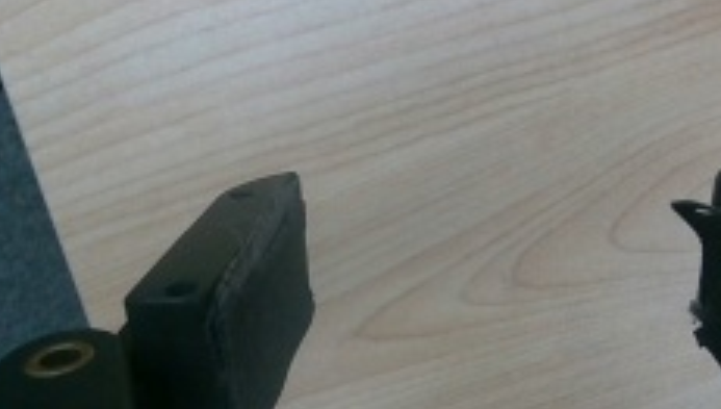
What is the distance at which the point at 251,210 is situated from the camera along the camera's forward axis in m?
0.101

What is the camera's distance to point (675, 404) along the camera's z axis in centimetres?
17.8

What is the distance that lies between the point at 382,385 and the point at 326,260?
3.9 centimetres

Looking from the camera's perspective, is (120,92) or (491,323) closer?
(491,323)

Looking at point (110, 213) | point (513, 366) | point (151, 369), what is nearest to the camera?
point (151, 369)

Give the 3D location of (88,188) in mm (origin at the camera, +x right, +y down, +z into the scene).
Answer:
(-77, -4, 208)

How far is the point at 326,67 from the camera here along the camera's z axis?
7.89 inches

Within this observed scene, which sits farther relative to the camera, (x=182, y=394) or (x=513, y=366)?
(x=513, y=366)

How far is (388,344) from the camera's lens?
192 mm

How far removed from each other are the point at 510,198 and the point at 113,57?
0.121 metres

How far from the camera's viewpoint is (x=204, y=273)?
0.084 m

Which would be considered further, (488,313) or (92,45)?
(92,45)

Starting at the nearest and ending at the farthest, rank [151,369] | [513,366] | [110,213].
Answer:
[151,369]
[513,366]
[110,213]

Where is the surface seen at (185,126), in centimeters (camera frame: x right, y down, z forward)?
(-4.9, -2.2, 20.5)

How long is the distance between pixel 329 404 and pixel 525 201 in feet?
0.263

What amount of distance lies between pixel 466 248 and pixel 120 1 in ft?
0.404

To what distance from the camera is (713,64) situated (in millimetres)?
183

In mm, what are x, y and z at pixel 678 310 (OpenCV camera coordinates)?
(90, 30, 180)

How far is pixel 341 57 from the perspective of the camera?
0.200 metres

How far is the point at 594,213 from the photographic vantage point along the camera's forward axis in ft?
0.608

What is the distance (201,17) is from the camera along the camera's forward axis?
20.7 centimetres

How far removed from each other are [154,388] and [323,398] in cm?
11.8

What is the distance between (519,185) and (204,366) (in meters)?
0.128
